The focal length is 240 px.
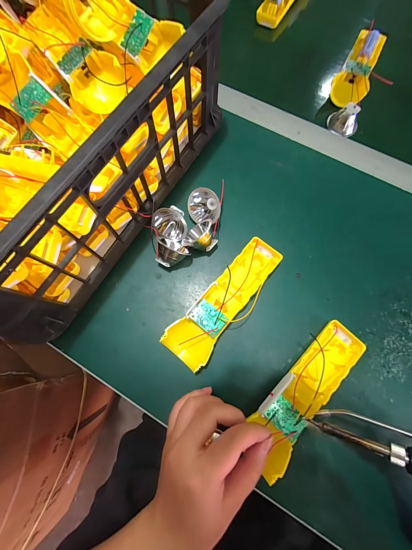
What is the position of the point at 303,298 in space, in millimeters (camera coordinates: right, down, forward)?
(117, 29, 286)

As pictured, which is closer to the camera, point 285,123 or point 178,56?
point 178,56

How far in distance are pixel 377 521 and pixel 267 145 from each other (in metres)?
0.44

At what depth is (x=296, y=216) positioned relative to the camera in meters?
0.32

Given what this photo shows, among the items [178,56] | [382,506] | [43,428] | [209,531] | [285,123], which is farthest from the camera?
[43,428]

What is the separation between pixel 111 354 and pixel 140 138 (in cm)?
23.9

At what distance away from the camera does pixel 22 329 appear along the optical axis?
227 millimetres

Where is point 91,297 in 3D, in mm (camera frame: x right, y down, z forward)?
(-135, 26, 280)

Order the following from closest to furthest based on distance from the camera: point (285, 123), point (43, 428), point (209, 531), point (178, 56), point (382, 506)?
point (209, 531), point (178, 56), point (382, 506), point (285, 123), point (43, 428)

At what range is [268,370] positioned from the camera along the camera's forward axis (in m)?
0.26

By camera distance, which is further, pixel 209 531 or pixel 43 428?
pixel 43 428

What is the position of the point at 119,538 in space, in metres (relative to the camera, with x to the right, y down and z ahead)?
(-0.076, 0.232, 0.209)

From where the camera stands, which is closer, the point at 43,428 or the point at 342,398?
the point at 342,398

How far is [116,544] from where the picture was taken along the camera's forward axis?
0.21 meters

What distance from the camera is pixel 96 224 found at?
9.28 inches

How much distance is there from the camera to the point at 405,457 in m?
0.17

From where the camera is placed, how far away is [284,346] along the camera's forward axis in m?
0.27

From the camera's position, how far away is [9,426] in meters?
0.38

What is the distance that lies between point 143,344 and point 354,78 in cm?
48.3

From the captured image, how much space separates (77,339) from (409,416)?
1.202 feet

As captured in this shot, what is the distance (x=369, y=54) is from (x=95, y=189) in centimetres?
45.0

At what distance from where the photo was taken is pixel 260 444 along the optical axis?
199 millimetres

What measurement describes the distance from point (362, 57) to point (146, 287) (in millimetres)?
465
